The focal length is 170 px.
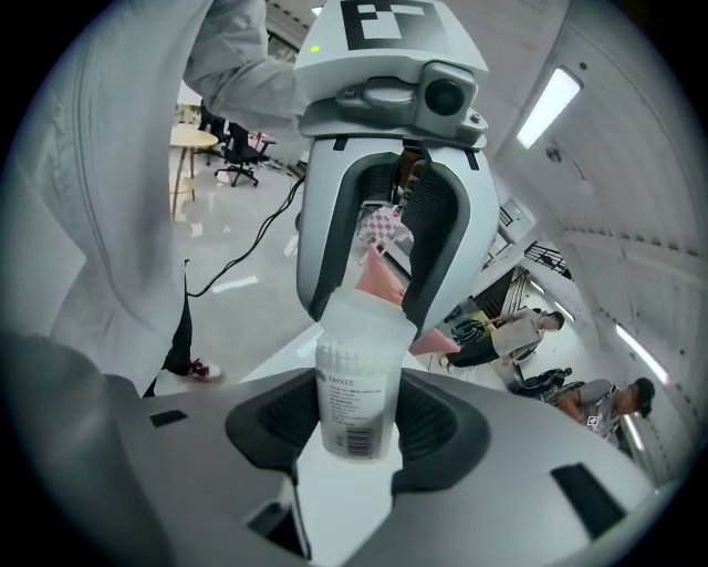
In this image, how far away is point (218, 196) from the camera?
1.965 metres

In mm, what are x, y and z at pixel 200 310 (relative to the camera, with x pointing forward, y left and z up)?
(1166, 1369, -217)

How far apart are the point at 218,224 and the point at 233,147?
160.4 cm

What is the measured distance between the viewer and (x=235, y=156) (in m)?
2.026

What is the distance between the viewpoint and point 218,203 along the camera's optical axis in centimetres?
189.7

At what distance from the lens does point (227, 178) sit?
2.285m

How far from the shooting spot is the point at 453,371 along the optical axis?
87.40 inches

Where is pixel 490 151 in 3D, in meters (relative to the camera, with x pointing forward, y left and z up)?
(2.077, -2.437, 2.450)

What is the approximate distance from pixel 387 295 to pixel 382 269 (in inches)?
4.48

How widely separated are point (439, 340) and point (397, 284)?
0.301 meters

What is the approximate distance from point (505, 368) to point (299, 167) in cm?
737.2

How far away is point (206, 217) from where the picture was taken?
1659 mm

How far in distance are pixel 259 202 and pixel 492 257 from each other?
417.0cm

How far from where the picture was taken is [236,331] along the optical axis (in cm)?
126.3

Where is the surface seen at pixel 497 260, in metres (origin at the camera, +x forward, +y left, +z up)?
(2.521, -2.550, 0.456)

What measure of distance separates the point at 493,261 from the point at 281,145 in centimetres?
555.9

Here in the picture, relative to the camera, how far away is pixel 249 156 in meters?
2.172

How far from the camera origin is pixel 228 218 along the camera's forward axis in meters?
1.863
